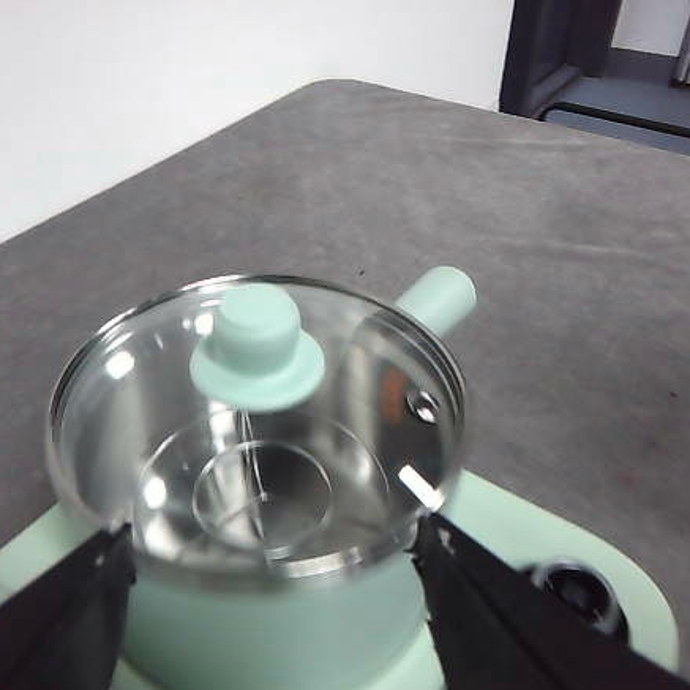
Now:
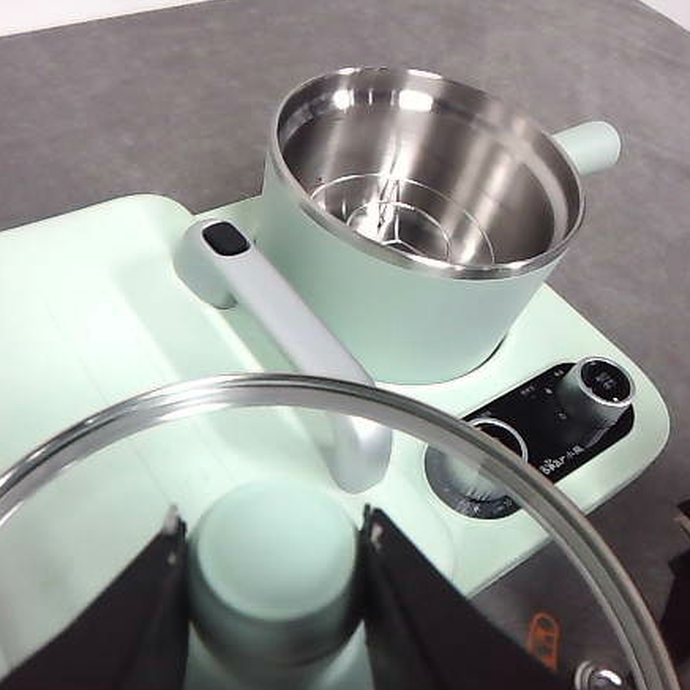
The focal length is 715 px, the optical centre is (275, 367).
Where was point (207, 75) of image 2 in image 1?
[14, 328]
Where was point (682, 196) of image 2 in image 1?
[553, 280]
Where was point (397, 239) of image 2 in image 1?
[261, 492]
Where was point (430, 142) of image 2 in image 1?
hidden
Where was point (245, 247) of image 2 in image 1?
hidden
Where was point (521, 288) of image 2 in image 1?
hidden
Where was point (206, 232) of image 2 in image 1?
out of view
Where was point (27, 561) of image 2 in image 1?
out of view
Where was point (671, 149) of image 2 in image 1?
[521, 234]
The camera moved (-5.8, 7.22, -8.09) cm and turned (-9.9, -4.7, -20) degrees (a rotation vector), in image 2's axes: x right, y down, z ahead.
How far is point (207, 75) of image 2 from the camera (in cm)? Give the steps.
In image 1: (14, 328)
Lens distortion: small
Without the rotation = (14, 328) rotated by (9.9, 4.7, 20) degrees = (120, 128)
Disparity in x = 120 - 207 = -87 px
Pixels from centre = 120 - 275 = -155 px
Depth = (focal length * move right - pixels from centre * move ahead) / disparity = (715 * (-5.8) - (-155) * (-8.09)) / (-87) = (-4147 - 1253.95) / (-87) = -5400.95 / (-87) = 62.1 cm
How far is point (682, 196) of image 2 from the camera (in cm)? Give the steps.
In image 1: (553, 280)
Lens distortion: small
Without the rotation = (553, 280) rotated by (9.9, 4.7, 20) degrees = (666, 267)
Disparity in y = 267 - 196 = 71 px
Pixels from centre = 267 - 367 = -100 px
Depth = (focal length * move down - pixels from centre * move ahead) / disparity = (715 * 7.22 - (-100) * (-8.09)) / 71 = (5162.3 - 809) / 71 = 4353.3 / 71 = 61.3 cm
